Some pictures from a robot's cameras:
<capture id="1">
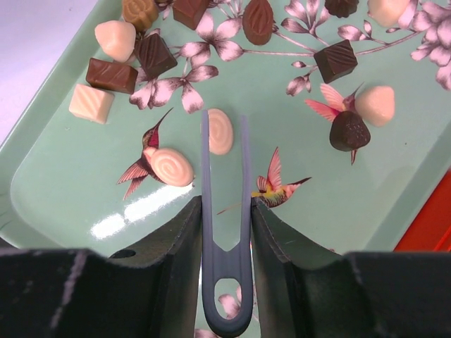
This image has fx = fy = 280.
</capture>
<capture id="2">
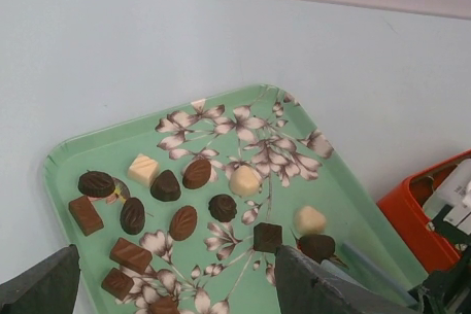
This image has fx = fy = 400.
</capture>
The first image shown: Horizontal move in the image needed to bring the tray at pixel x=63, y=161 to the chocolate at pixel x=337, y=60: right.
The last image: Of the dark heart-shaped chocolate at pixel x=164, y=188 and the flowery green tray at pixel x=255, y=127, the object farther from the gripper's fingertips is the flowery green tray.
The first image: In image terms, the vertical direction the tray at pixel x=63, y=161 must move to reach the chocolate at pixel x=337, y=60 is up.
